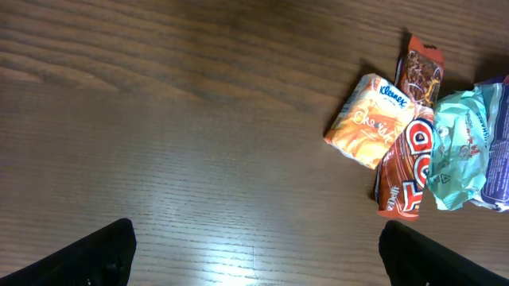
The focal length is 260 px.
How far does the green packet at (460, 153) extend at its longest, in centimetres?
It comes to about 11.1 centimetres.
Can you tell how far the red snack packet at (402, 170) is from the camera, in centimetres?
Roughly 24.8 centimetres.
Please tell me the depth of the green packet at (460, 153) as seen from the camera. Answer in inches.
Approximately 9.3 inches.
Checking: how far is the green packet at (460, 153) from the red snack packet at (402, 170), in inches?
Close to 2.0 inches.
